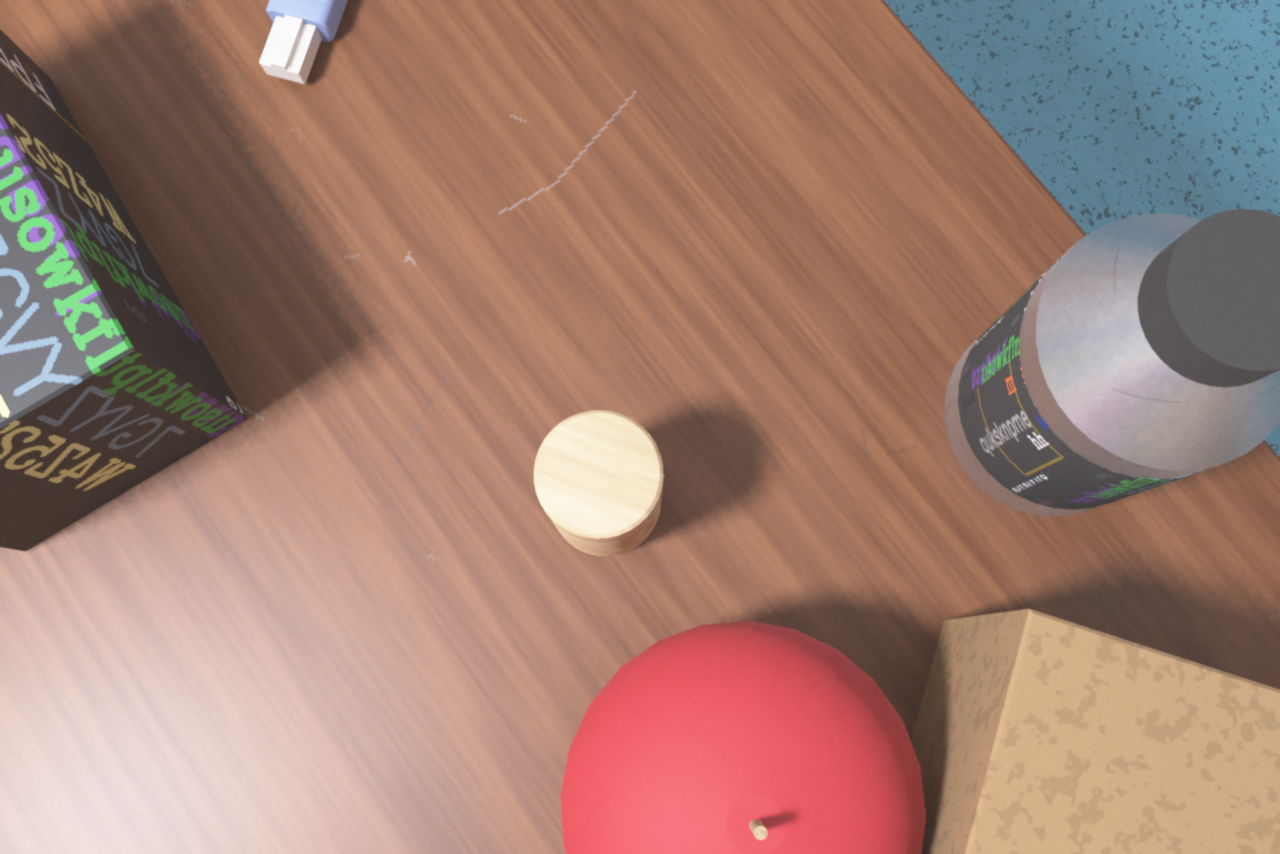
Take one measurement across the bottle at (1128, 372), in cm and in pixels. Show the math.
True size ~ 5.3 cm
Edge pixels: (1083, 238), (1166, 483)
Apparent size = sqrt((1166 - 1083)**2 + (483 - 238)**2) = 259 px
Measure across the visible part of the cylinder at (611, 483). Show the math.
True size ~ 2.9 cm
Edge pixels: (534, 483), (662, 483)
Apparent size = 662 - 534 = 128 px
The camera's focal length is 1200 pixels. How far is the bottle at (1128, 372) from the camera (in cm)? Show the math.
Distance from the camera = focal length * true size / apparent size = 1200 * 5.3 / 259 = 24.6 cm
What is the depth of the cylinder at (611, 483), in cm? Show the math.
Distance from the camera = focal length * true size / apparent size = 1200 * 2.9 / 128 = 27.2 cm
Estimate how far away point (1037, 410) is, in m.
0.255
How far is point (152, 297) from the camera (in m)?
0.299
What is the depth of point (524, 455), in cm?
32.2
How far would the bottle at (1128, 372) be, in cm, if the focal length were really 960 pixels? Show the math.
Distance from the camera = focal length * true size / apparent size = 960 * 5.3 / 259 = 19.6 cm
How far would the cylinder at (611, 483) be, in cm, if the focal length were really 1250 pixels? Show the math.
Distance from the camera = focal length * true size / apparent size = 1250 * 2.9 / 128 = 28.3 cm
